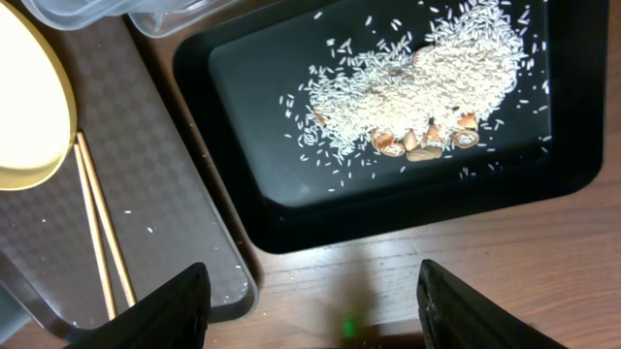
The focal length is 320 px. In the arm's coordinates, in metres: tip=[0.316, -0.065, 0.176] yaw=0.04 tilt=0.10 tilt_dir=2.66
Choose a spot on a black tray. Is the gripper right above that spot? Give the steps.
Black tray: at (243, 62)
Where the gripper would land: (327, 132)
Error right in the picture ≈ -0.069 m
Error up in the picture ≈ 0.056 m
Picture right, in the arm's axes = (cos(yaw), sin(yaw)) = (cos(0.04), sin(0.04)) = (0.999, 0.040)
Picture up, in the arm's axes = (-sin(yaw), cos(yaw)) = (-0.040, 0.999)
Move = error right × picture right + error up × picture up = -0.069 × (0.999, 0.040) + 0.056 × (-0.040, 0.999) = (-0.071, 0.053) m
Goal = tip + move = (0.316, -0.065) + (-0.071, 0.053) = (0.245, -0.012) m
Distance to move = √((-0.071)² + 0.053²) = 0.089 m
Lined up (within 0.02 m)? 0.089 ≥ 0.02, so no
